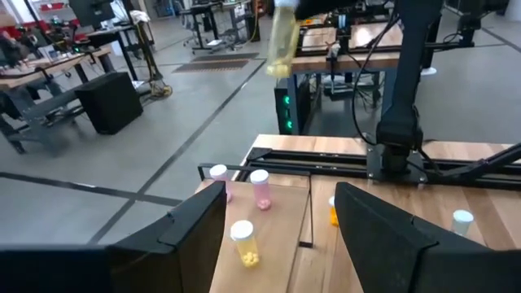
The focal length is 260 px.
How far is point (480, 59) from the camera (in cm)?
323.6
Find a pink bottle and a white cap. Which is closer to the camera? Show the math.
Pink bottle: at (259, 176), depth ≈ 38.0 cm
White cap: at (241, 230), depth ≈ 30.3 cm
Depths: 30.3 < 38.0
Closer: white cap
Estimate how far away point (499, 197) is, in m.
0.525
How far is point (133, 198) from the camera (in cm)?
198.6
